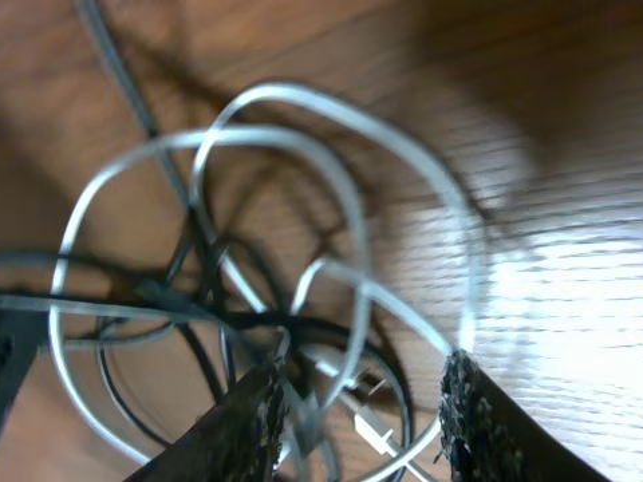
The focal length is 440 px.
1. Guess how far the point at (233, 68) is from the lens. Report lengths in mm. Format: JSON
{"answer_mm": 122}
2. How far is the point at (122, 438) away from the point at (473, 253), in mm? Format: JSON
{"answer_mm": 300}
3. What distance is there between the point at (464, 229) and the point at (519, 24), in mm? Format: JSON
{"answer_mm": 49}
4. What's the distance to the point at (519, 24) from the camera position, in mm? Format: JSON
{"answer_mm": 84}
5. Tell me how far into the scene the point at (219, 256) sits, measured from the camera. Report lengths in mm. Format: JSON
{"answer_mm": 165}
6. At what distance from the camera does the point at (122, 438) appear, in mm? Format: JSON
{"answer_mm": 313}
7. Work out how far the point at (464, 229) is from the camera's viewpoint. Report lengths in mm. Format: JSON
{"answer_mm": 112}
8. Let me know the depth of the point at (469, 119). Report lengths in mm. Format: JSON
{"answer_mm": 98}
